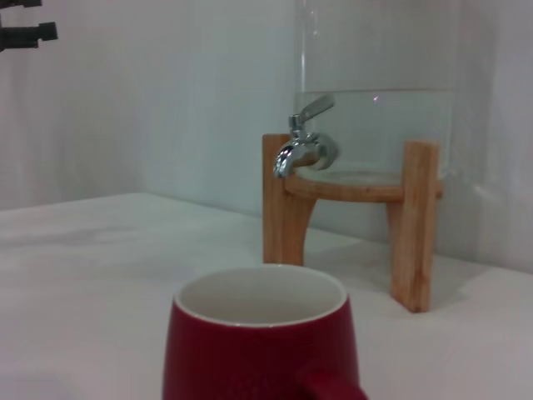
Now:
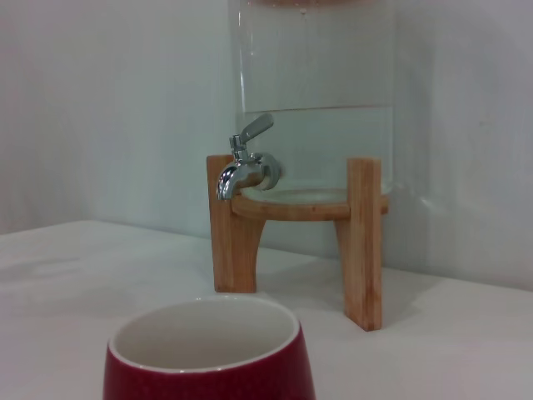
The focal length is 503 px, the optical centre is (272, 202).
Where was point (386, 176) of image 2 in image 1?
[441, 161]
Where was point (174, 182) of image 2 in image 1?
[225, 159]
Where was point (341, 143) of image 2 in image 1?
[399, 126]
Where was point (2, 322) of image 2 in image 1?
[67, 280]
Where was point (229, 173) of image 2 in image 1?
[287, 152]
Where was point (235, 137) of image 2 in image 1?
[294, 116]
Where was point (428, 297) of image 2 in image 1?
[476, 285]
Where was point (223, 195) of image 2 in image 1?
[280, 173]
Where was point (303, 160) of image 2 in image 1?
[359, 142]
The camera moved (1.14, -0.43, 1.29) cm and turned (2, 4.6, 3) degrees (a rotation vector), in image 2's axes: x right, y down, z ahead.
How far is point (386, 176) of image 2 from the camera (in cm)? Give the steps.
Same point in image 1: (441, 161)
Lens distortion: small
Corrected for the turn = (441, 161) rotated by (-2, -4.6, -3) degrees = (395, 172)
Disparity in x = 395 - 386 = 9 px, too small to triangulate
Estimated depth ≈ 45.8 cm
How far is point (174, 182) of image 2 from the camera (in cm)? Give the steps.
Same point in image 1: (225, 159)
Lens distortion: small
Corrected for the turn = (225, 159) rotated by (-2, -4.6, -3) degrees = (182, 180)
Disparity in x = 182 - 174 = 8 px, too small to triangulate
Estimated depth ≈ 81.6 cm
